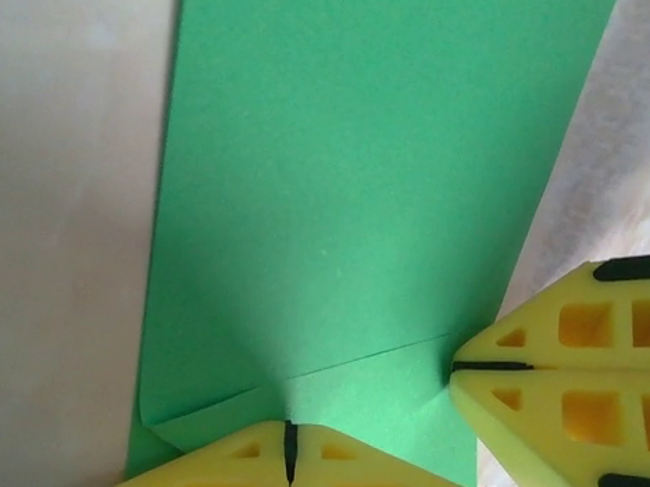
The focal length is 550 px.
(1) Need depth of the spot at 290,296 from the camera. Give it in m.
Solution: around 0.082 m
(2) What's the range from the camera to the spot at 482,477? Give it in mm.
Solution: around 178 mm
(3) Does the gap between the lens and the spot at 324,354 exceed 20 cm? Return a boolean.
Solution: false
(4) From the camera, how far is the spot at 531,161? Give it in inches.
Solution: around 4.8 in
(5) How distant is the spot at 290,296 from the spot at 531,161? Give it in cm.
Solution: around 6.8 cm
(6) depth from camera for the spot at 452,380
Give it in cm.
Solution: around 12.6 cm
